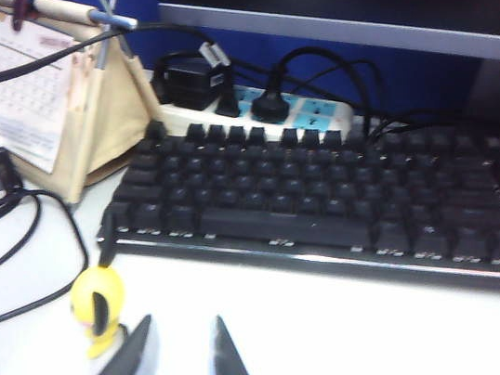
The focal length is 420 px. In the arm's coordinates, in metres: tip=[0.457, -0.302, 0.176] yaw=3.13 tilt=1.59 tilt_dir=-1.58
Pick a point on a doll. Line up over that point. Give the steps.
Doll: at (100, 298)
Spot straight below the gripper: below the image
Error right in the image ≈ -0.051 m
Error up in the image ≈ 0.087 m
Image right, in the arm's axes = (cos(yaw), sin(yaw)) = (cos(3.13), sin(3.13)) = (-1.000, 0.012)
Image up, in the arm's axes = (-sin(yaw), cos(yaw)) = (-0.012, -1.000)
Move = error right × image right + error up × image up = -0.051 × (-1.000, 0.012) + 0.087 × (-0.012, -1.000) = (0.050, -0.088) m
Target = tip + move = (0.457, -0.302) + (0.050, -0.088) = (0.507, -0.390) m
Distance to move = √(0.050² + (-0.088)²) = 0.101 m
Lined up to begin with (within 0.02 m)? 0.101 ≥ 0.02, so no
